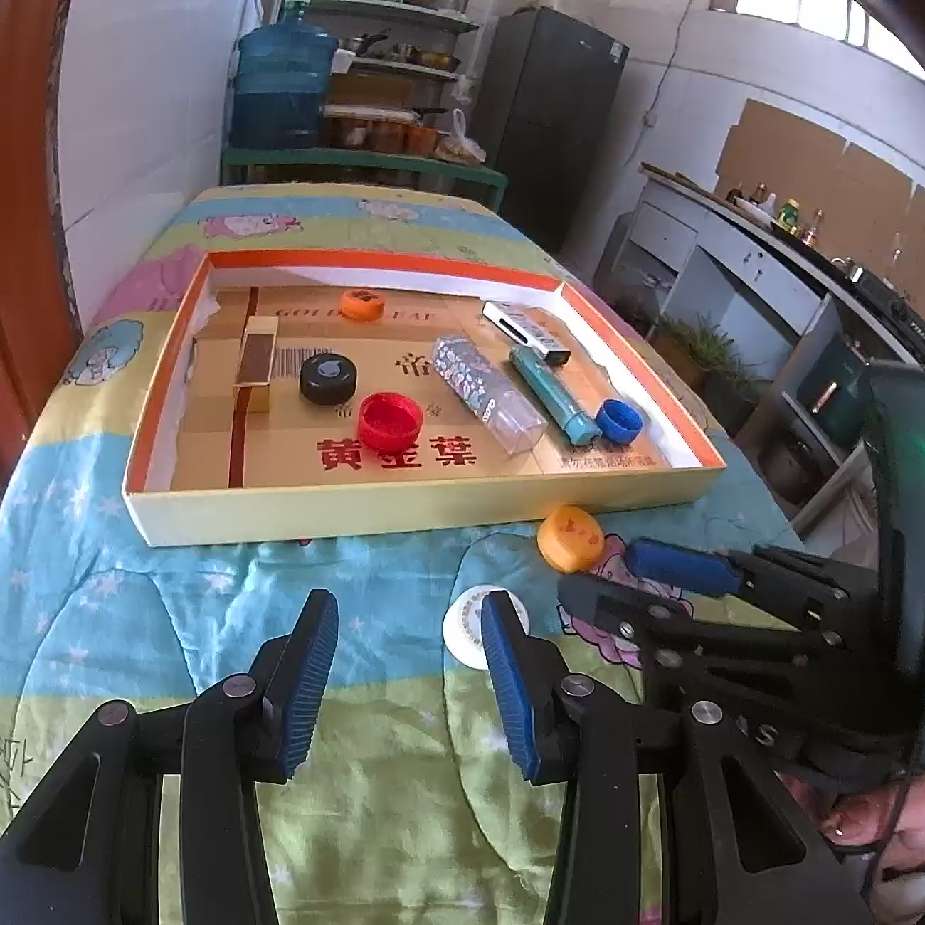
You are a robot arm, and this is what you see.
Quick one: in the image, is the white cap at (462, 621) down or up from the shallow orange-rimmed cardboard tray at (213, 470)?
down

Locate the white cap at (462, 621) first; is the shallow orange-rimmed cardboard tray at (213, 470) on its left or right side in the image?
left

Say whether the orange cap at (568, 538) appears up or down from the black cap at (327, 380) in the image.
down

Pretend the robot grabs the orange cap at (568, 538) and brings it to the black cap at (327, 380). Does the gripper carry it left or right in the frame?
left

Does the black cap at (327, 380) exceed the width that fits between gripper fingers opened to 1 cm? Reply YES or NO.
YES.

